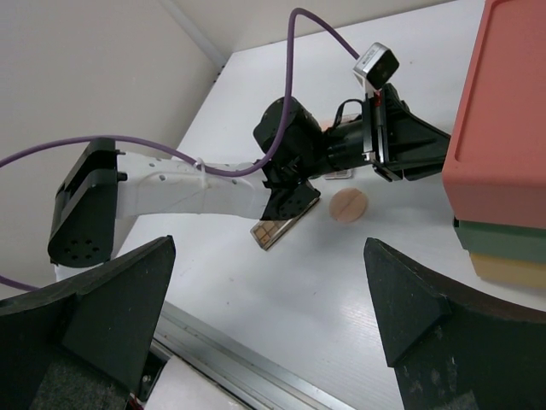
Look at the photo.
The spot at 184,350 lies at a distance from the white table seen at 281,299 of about 0.204m.
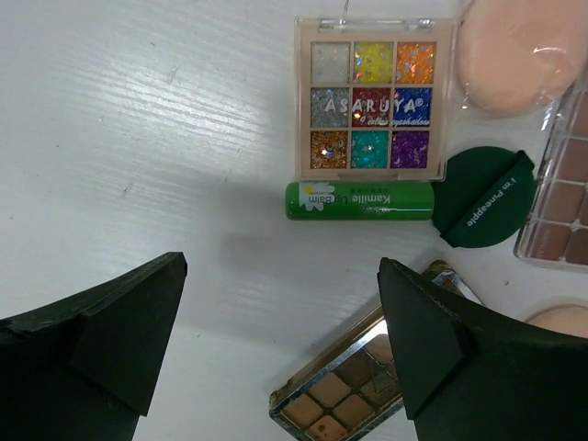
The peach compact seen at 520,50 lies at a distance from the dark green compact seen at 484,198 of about 0.068m.
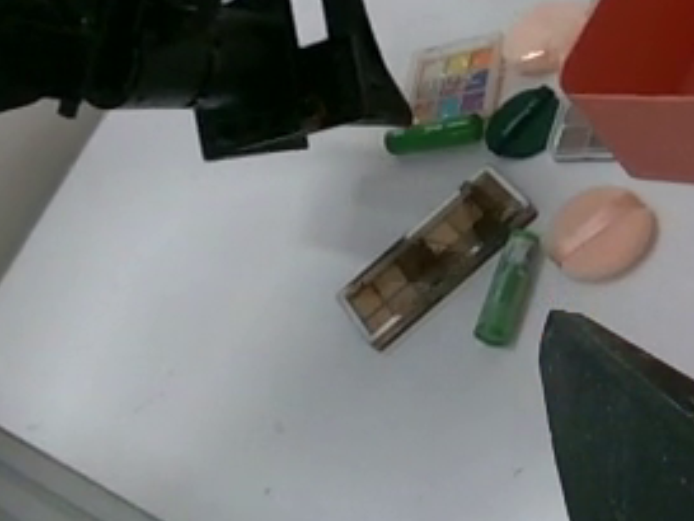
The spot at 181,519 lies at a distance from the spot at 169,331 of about 0.150m.
